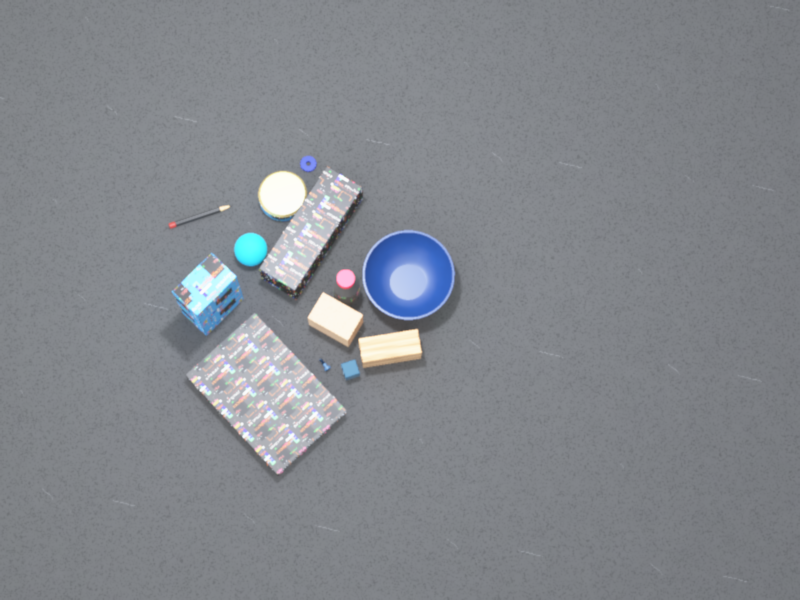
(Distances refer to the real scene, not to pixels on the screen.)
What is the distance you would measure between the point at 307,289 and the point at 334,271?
0.057 metres

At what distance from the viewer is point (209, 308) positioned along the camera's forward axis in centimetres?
290.1

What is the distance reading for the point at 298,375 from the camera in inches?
117.49

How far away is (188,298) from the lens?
2.876 metres

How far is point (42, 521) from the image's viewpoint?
294.8 cm

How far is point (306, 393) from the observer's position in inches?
117.21

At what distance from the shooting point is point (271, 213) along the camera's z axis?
3.044 meters

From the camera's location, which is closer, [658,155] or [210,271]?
[210,271]

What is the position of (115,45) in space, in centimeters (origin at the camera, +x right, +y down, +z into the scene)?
(-51.5, -46.0, 314.7)

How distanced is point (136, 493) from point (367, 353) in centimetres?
46.0

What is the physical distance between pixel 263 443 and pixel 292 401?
87 mm

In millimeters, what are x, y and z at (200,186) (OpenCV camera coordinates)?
(-354, -201, 3087)

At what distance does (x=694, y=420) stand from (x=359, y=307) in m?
0.612

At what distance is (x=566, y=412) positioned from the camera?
9.847 feet

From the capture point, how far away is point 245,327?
9.851ft
